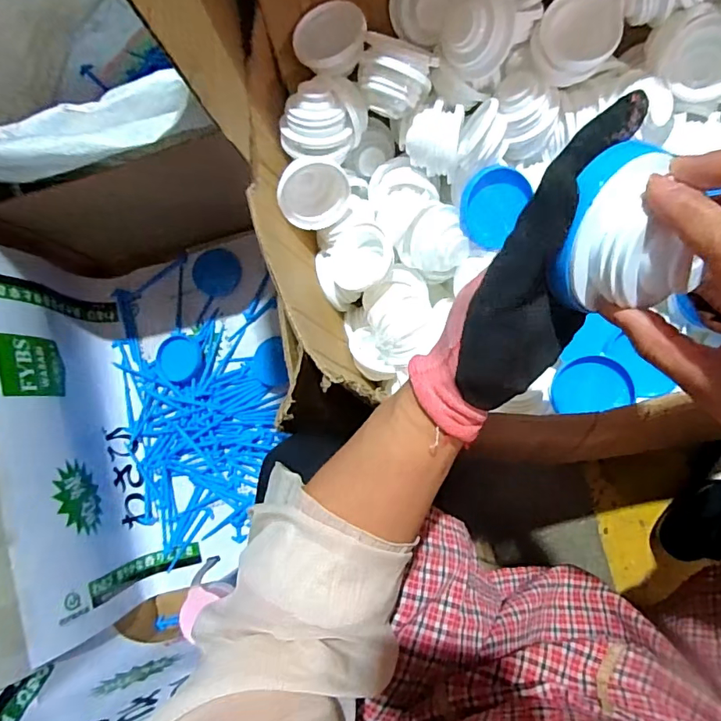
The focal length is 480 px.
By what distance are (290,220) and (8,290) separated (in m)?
0.462

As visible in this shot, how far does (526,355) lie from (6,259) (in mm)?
775

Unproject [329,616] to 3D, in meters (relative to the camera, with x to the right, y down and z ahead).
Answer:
(-0.017, 0.153, 0.281)

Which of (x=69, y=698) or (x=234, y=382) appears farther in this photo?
(x=234, y=382)

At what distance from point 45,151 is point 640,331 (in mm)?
616

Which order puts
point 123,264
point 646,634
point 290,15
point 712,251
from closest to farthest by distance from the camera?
point 712,251
point 646,634
point 290,15
point 123,264

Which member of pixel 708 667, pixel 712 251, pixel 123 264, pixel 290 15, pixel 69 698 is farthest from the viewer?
pixel 123 264

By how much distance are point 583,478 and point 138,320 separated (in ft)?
2.558

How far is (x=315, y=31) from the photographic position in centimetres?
48.5

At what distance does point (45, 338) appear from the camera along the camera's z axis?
29.09 inches

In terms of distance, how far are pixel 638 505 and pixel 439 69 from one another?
0.649 meters

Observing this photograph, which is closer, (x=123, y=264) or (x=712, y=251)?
(x=712, y=251)

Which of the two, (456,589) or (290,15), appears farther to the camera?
(290,15)

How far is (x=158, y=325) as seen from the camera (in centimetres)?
87.3

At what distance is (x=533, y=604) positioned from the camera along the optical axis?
1.449 ft

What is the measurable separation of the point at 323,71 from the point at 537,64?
8.39 inches

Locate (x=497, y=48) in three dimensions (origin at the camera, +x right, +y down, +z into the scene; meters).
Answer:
(0.130, -0.289, 0.459)

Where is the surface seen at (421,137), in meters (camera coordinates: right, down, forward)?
(0.064, -0.223, 0.496)

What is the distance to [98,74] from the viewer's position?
0.870 meters

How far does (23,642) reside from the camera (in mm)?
578

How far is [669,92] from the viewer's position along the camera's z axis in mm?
474

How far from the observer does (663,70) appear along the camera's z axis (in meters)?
0.484

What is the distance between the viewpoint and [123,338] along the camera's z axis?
34.84 inches
